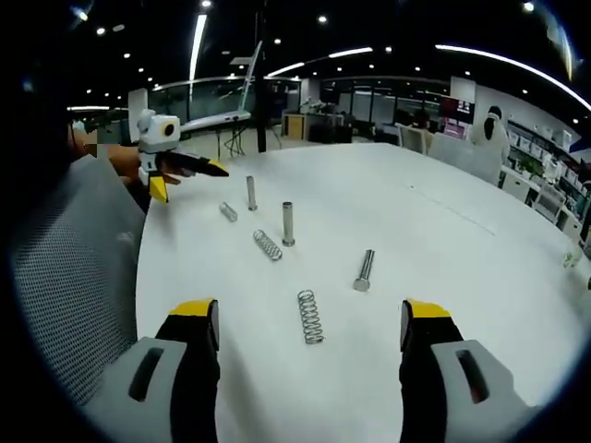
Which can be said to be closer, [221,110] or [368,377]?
[368,377]

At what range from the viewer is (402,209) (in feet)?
1.127

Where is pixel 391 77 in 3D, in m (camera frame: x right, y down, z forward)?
(2.245, -3.600, 3.688)

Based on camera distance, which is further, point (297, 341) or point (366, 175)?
point (366, 175)

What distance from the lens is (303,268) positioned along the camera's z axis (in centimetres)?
21.7

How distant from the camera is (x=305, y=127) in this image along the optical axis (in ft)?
15.339

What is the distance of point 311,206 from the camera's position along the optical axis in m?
0.344

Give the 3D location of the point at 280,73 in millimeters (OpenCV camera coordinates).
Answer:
(-661, -4188, 4497)

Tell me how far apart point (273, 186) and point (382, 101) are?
16.991ft

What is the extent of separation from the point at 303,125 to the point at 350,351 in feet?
17.059

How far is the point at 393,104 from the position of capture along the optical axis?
3.948m

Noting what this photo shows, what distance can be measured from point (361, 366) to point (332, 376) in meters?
0.024

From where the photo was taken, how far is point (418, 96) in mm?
3448

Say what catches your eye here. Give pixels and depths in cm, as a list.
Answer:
- fallen pin (365,269): 20.0 cm

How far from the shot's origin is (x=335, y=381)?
10.9cm

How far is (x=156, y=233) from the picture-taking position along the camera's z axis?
263 mm

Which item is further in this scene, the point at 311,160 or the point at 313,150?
the point at 313,150

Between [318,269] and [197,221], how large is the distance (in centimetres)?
21.6
